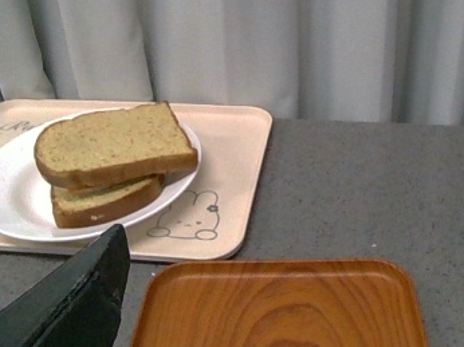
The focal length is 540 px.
The approach depth from the fingertips to the orange tray located at <247, 346> is about 183 millimeters.
To line the gripper up with the orange tray located at <247, 346> in its own frame, it must move 279 millimeters down.
The lateral shift required before the jaws line up with the orange tray located at <247, 346> is 44 millimeters left.
